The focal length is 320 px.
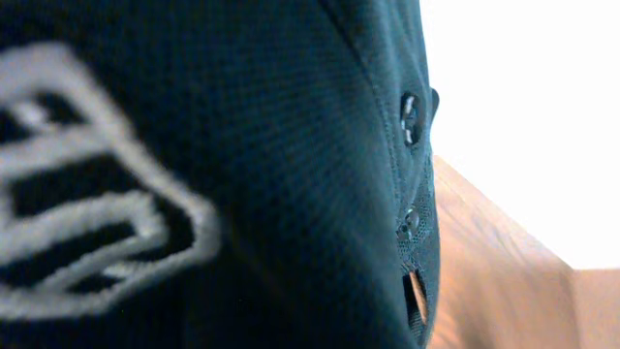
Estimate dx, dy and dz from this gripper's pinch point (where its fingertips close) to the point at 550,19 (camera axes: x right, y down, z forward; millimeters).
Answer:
(288, -221, 280)

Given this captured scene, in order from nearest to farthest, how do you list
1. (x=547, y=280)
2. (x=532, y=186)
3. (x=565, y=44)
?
1. (x=565, y=44)
2. (x=532, y=186)
3. (x=547, y=280)

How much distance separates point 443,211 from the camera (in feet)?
1.984

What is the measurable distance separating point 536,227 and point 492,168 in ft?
0.998

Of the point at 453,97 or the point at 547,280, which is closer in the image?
the point at 453,97

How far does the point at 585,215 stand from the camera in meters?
0.710

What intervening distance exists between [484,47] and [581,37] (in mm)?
106

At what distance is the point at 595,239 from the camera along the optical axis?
2.609 ft

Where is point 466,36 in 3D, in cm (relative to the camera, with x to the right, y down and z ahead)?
(20.5, -18.4, 41.4)

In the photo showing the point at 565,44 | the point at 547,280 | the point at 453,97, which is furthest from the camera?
the point at 547,280

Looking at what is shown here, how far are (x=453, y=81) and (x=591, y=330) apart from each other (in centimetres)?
86.1

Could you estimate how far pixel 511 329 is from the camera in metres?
0.656

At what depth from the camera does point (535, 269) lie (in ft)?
2.646

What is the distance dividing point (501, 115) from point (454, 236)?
239 mm

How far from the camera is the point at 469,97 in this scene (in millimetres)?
498

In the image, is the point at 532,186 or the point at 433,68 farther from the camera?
the point at 532,186

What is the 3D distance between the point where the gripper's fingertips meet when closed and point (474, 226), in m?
0.671

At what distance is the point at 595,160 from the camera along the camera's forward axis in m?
0.556

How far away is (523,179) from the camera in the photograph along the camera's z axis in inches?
25.53

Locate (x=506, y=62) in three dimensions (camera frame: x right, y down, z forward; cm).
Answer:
(26.9, -15.6, 43.3)

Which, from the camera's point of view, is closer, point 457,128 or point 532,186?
point 457,128

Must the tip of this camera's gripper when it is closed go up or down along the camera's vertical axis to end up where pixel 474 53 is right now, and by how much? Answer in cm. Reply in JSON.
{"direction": "up", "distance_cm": 20.2}

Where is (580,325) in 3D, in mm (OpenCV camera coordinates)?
(744, 416, 864)

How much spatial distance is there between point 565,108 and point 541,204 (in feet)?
1.046

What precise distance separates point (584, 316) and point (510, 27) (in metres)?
0.908

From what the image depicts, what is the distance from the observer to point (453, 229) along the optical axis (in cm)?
61.3
